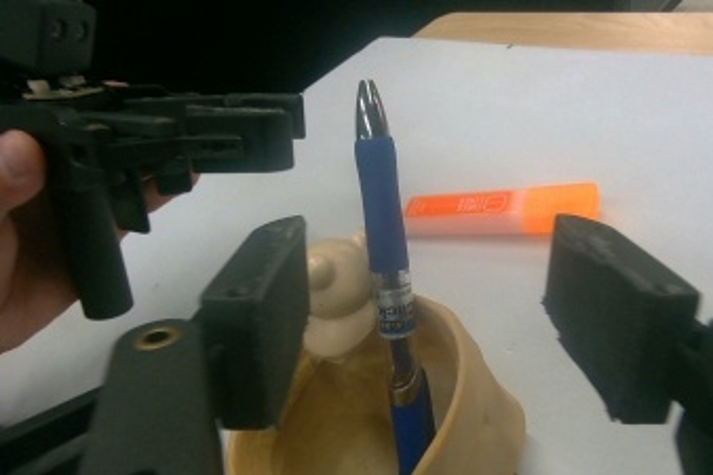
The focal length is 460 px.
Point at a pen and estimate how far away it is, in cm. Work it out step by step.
Position in the image: (372, 148)
Edge pixels: (374, 282), (409, 277)
Size in pixels = √((409 - 374)² + (282 - 277)²) = 35 px
Actual size ≈ 1.0 cm
Distance from the camera = focal length · actual size / size in pixels = 460 · 1.0 / 35 = 13.1 cm
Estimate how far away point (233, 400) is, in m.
0.076
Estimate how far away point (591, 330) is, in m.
0.088
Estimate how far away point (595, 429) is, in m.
0.171
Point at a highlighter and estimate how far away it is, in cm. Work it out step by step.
Position in the image: (496, 212)
Edge pixels: (500, 191), (503, 233)
Size in pixels = √((503 - 500)² + (233 - 191)²) = 42 px
Actual size ≈ 2.4 cm
Distance from the camera = focal length · actual size / size in pixels = 460 · 2.4 / 42 = 26.3 cm
